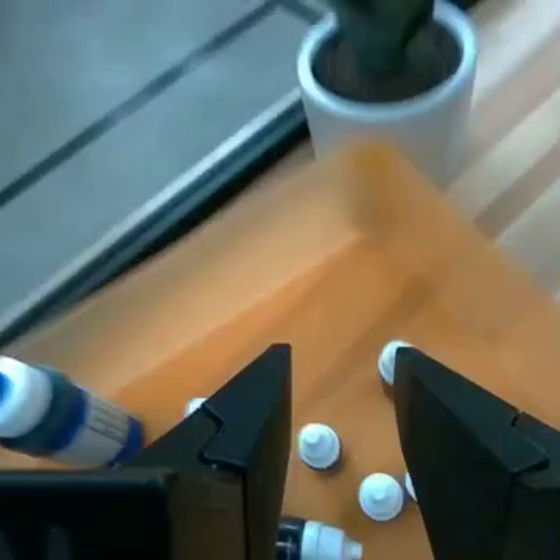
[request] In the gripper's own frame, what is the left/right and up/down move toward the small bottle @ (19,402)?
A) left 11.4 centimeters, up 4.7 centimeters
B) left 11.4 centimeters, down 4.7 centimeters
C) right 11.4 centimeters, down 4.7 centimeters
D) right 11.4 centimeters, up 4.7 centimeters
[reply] B) left 11.4 centimeters, down 4.7 centimeters
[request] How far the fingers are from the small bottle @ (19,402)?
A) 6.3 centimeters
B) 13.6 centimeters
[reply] B) 13.6 centimeters
